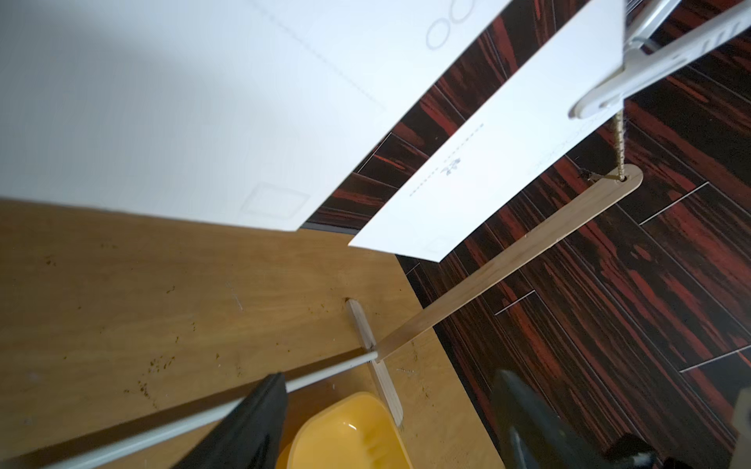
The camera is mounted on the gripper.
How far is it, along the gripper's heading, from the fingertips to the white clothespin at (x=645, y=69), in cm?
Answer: 7.3
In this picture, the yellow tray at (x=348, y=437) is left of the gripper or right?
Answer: left
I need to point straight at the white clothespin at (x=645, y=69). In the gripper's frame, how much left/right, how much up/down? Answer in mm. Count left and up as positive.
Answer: [-115, 98]
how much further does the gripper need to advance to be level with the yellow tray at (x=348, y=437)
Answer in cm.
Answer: 15.0
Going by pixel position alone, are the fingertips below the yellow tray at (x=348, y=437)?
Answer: no
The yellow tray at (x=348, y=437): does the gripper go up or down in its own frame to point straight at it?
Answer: down
